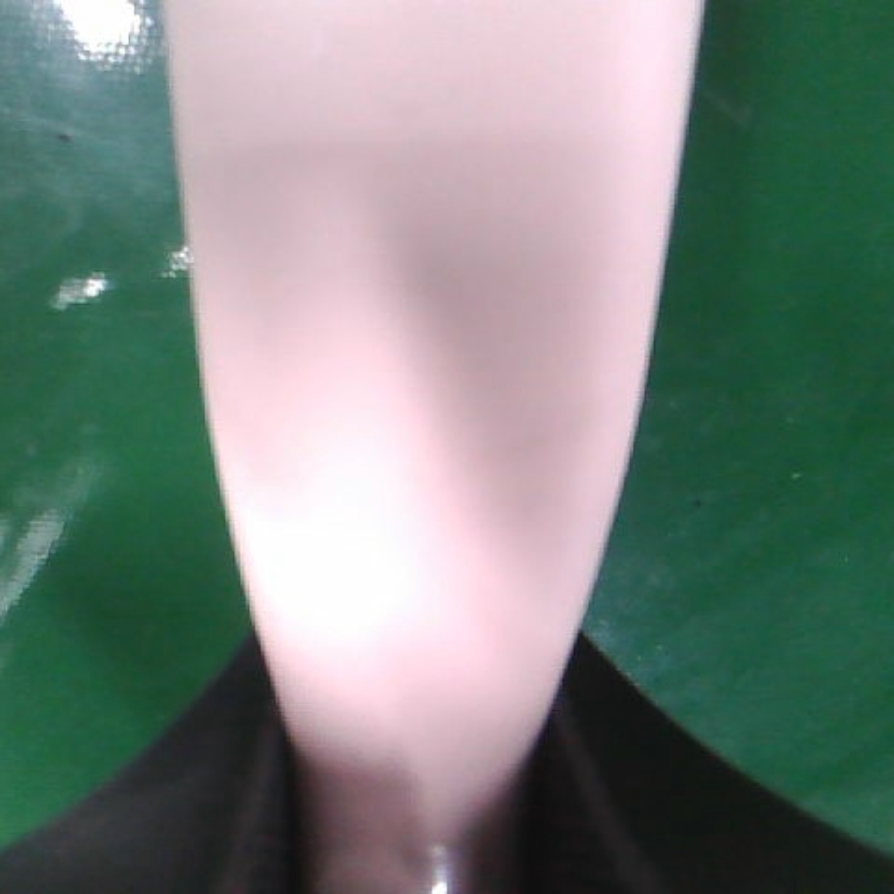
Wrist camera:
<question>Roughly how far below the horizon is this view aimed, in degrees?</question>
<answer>64°</answer>
